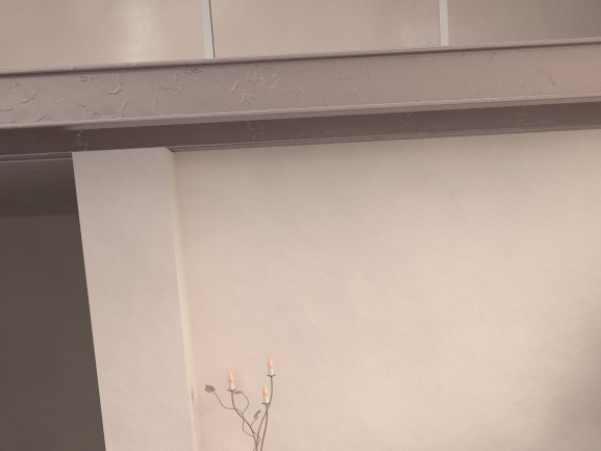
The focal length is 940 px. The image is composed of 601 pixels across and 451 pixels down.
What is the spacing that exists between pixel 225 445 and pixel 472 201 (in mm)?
1600

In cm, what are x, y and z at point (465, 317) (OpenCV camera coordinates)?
(75, 40, 436)

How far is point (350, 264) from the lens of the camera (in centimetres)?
443

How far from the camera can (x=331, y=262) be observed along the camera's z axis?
4436mm

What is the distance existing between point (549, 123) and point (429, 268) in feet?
2.68

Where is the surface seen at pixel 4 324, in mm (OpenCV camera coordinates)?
(-2106, 715, 7028)

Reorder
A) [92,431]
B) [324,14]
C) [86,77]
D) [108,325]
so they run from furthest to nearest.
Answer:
[92,431] → [324,14] → [108,325] → [86,77]

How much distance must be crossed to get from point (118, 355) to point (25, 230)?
3.00 meters

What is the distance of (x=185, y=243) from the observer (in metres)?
4.50

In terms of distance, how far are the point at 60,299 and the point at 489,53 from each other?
13.8 ft

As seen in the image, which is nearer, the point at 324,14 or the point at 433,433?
the point at 433,433

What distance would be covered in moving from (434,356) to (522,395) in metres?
0.45

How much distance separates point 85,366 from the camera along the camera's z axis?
695 cm

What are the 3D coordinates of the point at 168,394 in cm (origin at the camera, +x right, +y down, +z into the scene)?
(-60, 74, 428)

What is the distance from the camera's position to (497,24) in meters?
6.26

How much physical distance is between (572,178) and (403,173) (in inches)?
29.9

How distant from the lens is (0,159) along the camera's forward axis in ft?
14.9

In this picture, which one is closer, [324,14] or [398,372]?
[398,372]

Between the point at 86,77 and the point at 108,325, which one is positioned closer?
the point at 86,77

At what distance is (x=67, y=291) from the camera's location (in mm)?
7000

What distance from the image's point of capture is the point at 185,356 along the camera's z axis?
431 centimetres

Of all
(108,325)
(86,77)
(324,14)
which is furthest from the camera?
(324,14)

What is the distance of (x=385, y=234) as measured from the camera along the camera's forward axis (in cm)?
442
